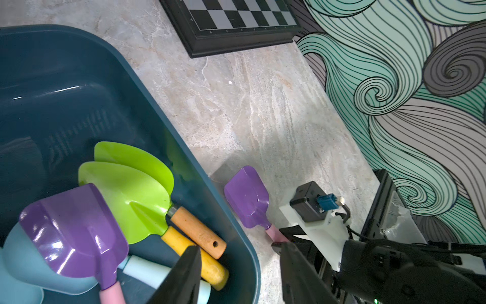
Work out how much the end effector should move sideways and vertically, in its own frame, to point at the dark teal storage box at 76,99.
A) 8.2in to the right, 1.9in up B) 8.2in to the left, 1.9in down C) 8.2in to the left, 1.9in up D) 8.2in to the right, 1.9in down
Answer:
C
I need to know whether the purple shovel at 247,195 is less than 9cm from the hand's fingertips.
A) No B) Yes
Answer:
A
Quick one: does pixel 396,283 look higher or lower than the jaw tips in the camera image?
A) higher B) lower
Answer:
B
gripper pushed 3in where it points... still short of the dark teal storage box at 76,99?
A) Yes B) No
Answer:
A
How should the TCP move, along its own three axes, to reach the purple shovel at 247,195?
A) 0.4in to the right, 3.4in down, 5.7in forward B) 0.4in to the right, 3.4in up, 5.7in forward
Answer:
A
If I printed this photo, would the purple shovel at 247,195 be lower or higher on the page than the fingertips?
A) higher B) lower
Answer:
A
